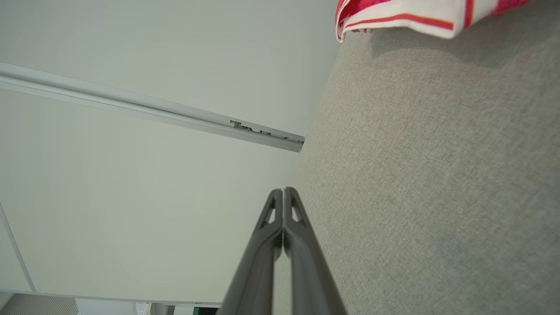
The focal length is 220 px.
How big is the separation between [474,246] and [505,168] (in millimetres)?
47

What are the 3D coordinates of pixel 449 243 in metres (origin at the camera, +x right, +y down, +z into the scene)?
(0.107, 0.053, 0.132)

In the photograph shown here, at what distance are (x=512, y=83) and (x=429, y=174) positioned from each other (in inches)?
2.85

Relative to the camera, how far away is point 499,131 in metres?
0.12

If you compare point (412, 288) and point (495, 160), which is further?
point (412, 288)

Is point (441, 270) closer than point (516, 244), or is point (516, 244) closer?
point (516, 244)

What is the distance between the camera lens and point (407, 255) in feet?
0.52

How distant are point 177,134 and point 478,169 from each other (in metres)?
0.63

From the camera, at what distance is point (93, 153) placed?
1.873 feet

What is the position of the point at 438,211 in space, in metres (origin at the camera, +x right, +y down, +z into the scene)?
(0.108, 0.036, 0.144)

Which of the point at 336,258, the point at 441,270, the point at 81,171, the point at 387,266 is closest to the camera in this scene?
the point at 441,270

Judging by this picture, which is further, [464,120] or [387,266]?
[387,266]

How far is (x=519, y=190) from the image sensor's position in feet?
0.34

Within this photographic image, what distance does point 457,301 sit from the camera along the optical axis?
119 millimetres

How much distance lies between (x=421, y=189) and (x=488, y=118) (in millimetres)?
62

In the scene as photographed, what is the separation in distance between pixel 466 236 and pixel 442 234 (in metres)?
0.01

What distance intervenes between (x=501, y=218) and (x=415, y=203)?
56mm

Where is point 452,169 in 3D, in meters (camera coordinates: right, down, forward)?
(0.116, 0.008, 0.142)

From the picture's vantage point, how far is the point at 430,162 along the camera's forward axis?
0.518 ft

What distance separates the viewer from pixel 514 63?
0.391 feet

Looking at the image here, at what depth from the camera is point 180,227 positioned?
68.9 centimetres

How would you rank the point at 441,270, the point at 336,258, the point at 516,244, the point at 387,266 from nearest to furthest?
the point at 516,244
the point at 441,270
the point at 387,266
the point at 336,258

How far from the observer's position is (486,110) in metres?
0.13
